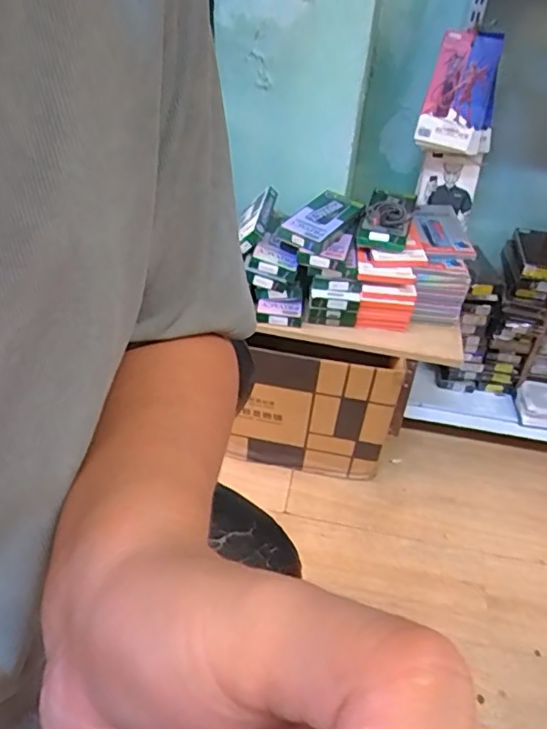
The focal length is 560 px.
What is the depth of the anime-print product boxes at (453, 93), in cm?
113.5
